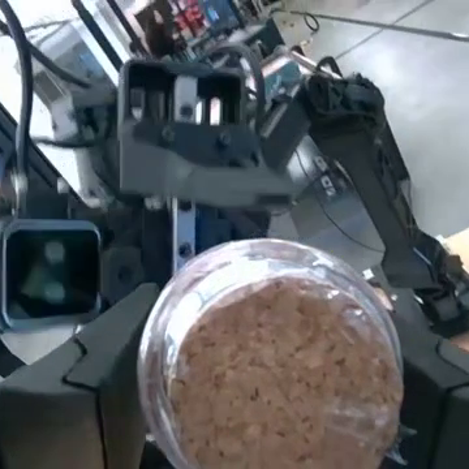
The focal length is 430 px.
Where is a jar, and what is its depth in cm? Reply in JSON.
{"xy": [270, 351], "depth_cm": 6.7}
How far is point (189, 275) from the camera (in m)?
0.082
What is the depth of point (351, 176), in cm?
50.6
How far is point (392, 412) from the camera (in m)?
0.068
